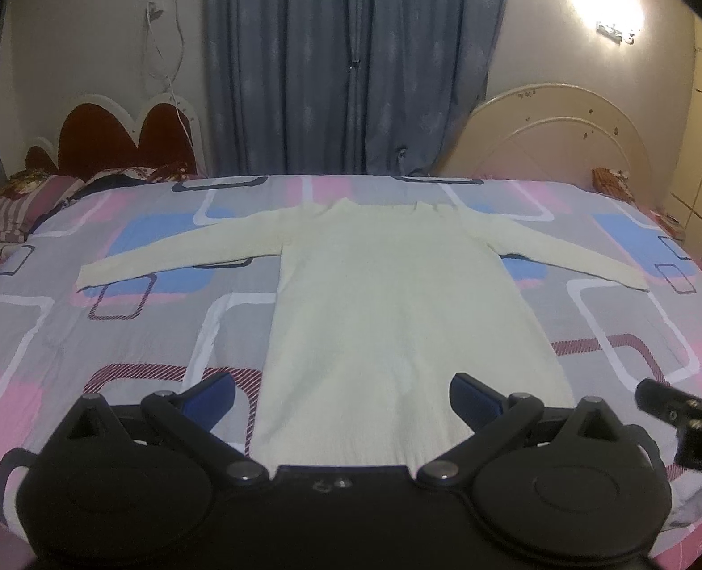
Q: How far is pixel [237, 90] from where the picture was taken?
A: approximately 1.273 m
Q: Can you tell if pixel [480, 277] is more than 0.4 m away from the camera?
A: yes
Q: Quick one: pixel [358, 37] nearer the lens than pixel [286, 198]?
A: no
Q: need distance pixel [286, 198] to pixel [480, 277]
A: approximately 0.433 m
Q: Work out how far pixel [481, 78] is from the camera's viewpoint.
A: approximately 1.248 m
